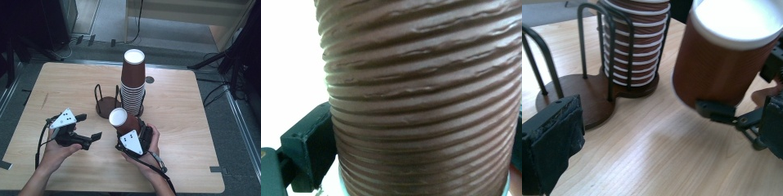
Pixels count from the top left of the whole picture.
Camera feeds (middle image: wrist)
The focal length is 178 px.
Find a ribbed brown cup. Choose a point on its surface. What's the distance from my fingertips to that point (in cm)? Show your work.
Where the fingertips would meet: pixel (418, 108), depth ~ 11.2 cm
Ribbed brown cup: pixel (423, 101), depth ~ 4.8 cm
Ahead = object depth - fingertip depth = 4.8 - 11.2 = -6.4 cm
Right of the fingertips ~ -0.4 cm
Down from the fingertips ~ -0.5 cm
Distance = sqrt(ahead**2 + right**2 + down**2) = sqrt((-6.4)**2 + (-0.4)**2 + (-0.5)**2) = 6.4 cm
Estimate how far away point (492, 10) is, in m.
0.044
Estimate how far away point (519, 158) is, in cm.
7.7
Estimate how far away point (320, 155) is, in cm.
7.1
